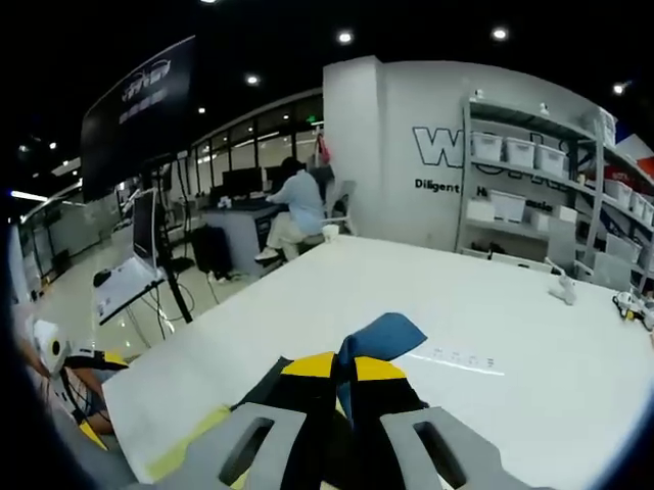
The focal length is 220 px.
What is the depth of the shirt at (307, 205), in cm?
217.0
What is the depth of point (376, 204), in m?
2.40
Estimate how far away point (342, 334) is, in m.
0.47
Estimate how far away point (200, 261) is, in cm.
235.2
